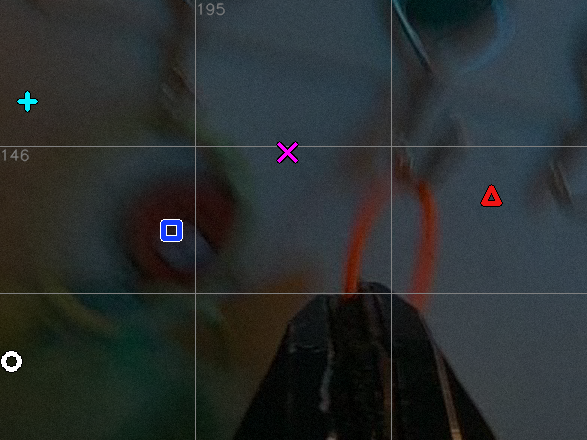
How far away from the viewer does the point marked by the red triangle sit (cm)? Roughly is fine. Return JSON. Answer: {"estimate_cm": 13}
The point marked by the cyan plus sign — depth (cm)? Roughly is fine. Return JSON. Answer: {"estimate_cm": 10}
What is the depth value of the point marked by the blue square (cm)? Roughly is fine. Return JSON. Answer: {"estimate_cm": 11}
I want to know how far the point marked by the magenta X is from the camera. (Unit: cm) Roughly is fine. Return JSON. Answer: {"estimate_cm": 11}
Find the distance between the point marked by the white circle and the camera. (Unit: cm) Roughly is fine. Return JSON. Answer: {"estimate_cm": 10}
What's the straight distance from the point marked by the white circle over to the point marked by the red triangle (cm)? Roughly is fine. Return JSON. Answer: {"estimate_cm": 10}
